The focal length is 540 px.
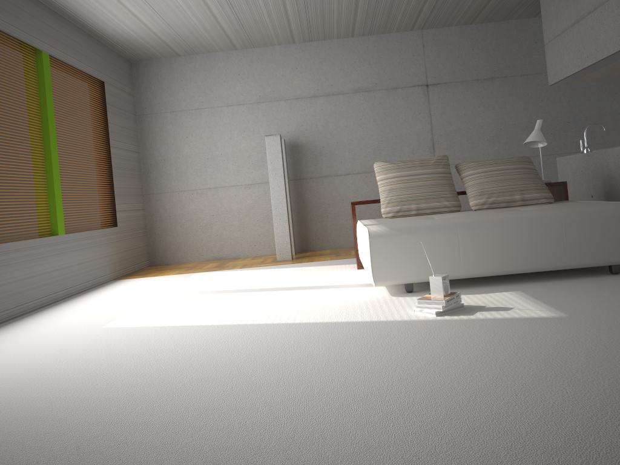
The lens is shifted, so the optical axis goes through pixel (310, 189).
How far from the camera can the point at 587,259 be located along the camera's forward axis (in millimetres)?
3979

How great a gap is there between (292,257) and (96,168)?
287 centimetres

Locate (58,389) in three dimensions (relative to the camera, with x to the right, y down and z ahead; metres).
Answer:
(-1.21, 0.96, 2.58)

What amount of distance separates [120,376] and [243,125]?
575 centimetres

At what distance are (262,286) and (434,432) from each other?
11.5ft

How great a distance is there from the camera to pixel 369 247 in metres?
4.05

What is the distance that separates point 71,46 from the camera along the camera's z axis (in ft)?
20.5

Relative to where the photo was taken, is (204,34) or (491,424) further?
(204,34)

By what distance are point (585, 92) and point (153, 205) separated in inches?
263

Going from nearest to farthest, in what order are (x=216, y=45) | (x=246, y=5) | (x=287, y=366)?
(x=287, y=366) → (x=246, y=5) → (x=216, y=45)

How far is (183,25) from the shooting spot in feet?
22.3

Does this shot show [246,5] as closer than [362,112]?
Yes

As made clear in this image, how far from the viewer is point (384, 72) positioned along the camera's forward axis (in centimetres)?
804

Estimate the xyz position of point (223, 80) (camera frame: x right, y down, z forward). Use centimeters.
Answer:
(-131, -166, 813)

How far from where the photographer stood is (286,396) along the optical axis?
7.22 ft

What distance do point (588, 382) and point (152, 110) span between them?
24.0 feet

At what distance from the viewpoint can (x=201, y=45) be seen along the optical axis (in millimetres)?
7746

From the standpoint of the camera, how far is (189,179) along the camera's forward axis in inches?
320

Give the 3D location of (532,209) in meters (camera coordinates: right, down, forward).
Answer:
(1.98, 0.17, 4.77)

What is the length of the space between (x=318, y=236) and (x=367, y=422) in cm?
618

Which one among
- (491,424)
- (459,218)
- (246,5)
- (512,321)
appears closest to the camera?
(491,424)

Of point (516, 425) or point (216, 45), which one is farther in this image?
point (216, 45)

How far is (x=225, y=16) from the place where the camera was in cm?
665
